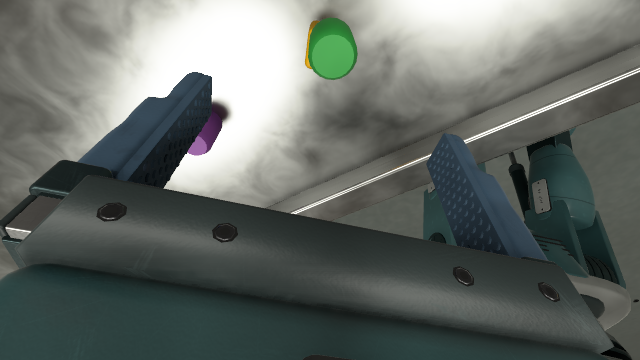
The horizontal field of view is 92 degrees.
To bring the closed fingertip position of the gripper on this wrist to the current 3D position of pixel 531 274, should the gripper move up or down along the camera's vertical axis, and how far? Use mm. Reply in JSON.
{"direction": "down", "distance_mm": 49}

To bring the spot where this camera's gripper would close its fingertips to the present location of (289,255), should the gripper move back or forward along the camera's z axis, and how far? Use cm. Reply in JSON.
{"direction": "back", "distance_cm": 9.1}

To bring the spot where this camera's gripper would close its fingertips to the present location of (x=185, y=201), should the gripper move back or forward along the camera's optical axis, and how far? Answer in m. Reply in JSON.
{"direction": "back", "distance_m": 0.087}

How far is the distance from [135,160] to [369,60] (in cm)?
25.5

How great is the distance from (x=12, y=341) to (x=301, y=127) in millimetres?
315

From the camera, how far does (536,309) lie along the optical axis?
64 millimetres

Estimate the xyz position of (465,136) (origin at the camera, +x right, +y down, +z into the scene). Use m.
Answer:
(0.146, -0.044, 0.311)

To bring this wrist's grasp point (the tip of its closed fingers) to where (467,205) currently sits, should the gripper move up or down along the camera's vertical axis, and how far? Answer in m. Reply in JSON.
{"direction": "down", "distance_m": 0.037}

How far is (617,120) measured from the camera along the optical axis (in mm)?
1300

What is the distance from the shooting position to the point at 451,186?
0.436 ft

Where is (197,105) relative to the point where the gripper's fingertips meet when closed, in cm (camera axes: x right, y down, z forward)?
(-5.3, -0.2, -2.8)

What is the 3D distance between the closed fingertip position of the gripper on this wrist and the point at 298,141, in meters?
0.207

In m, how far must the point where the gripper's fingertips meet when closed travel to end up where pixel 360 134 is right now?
0.202

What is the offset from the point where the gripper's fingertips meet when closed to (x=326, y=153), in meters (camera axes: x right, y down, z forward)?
(0.004, -0.004, 0.214)

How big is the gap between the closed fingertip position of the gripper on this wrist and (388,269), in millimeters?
99

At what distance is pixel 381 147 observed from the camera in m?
0.356

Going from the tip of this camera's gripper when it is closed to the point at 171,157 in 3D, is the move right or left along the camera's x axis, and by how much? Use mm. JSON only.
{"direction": "left", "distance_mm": 55}

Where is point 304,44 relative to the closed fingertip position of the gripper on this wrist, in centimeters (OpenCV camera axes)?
(-1.8, -9.9, 13.7)

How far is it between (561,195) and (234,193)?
0.668 m

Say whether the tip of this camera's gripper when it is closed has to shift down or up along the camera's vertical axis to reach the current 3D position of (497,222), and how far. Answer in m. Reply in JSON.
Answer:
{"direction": "down", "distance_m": 0.042}
